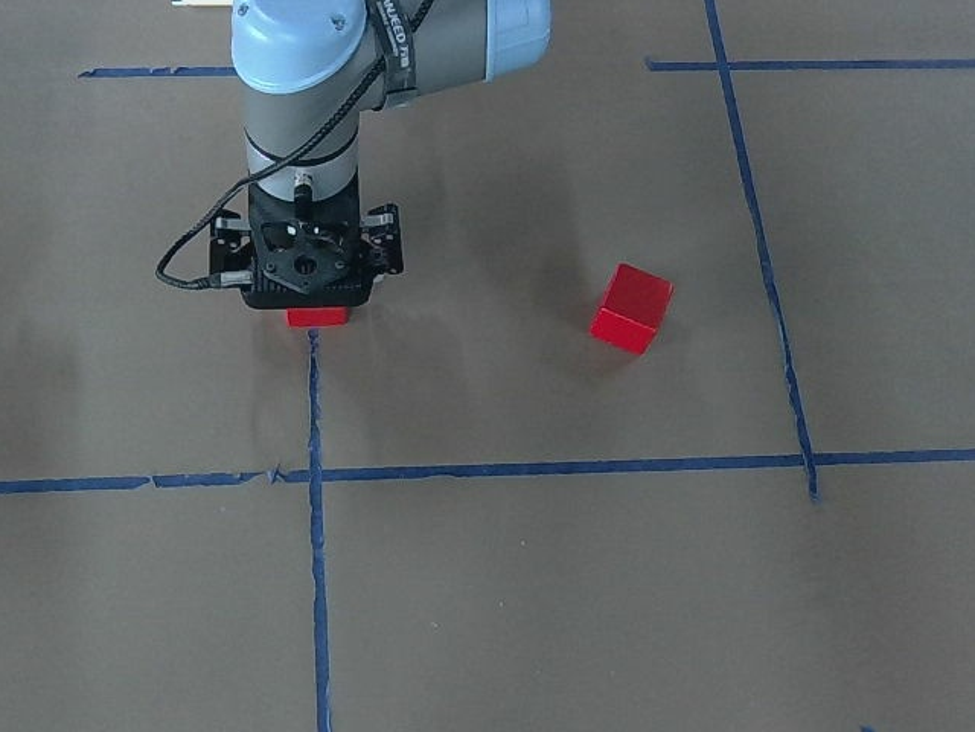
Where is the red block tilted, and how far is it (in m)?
(629, 316), 0.849 m
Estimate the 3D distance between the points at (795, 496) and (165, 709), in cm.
51.8
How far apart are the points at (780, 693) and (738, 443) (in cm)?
19.7
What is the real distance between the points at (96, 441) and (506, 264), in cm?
37.7
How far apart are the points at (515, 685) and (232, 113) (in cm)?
56.0
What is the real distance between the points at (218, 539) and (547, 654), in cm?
26.4
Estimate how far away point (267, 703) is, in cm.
76.4
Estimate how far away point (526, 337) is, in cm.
89.5
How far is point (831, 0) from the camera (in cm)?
106.2
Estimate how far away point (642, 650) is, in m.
0.790
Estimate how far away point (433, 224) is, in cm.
93.2
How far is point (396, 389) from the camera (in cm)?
87.0
